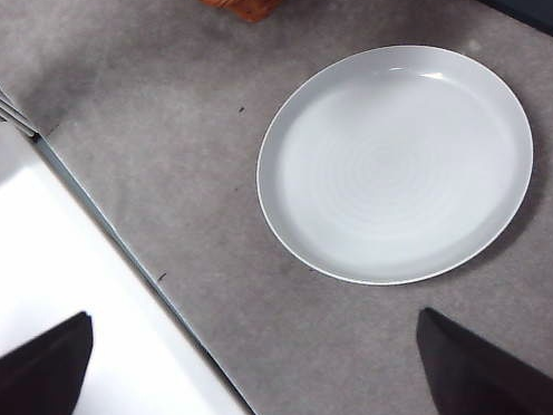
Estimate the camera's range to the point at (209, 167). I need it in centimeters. Its depth is about 42.4cm.
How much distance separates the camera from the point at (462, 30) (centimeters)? About 39.2cm.
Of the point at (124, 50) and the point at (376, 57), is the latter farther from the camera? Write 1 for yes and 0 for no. 0
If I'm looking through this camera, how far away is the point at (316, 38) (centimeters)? It's roughly 43.9cm from the lens.
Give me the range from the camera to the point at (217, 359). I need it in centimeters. Its depth is about 35.6cm.
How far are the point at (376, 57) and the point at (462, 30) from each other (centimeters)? I get 6.8cm.
